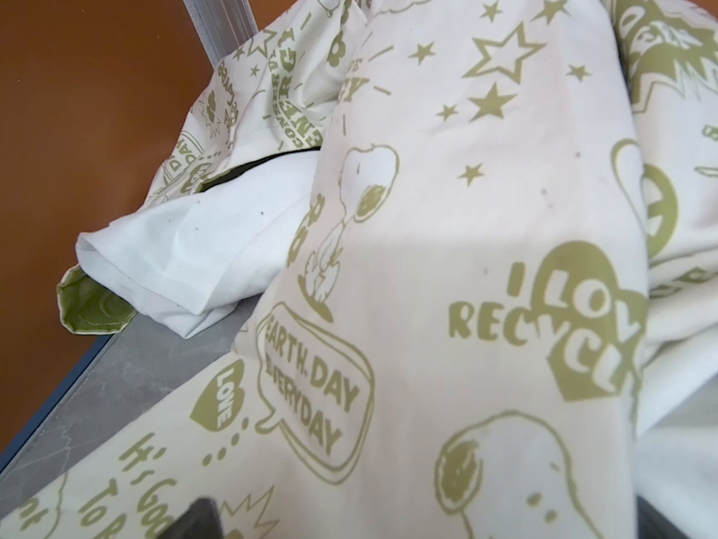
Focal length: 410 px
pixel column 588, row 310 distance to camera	77 mm
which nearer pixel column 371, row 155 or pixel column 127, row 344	pixel column 371, row 155
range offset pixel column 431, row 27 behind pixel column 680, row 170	55 mm
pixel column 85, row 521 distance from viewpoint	157 mm
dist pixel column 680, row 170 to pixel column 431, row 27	100 mm
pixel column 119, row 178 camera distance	360 mm
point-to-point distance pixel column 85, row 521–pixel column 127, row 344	137 mm
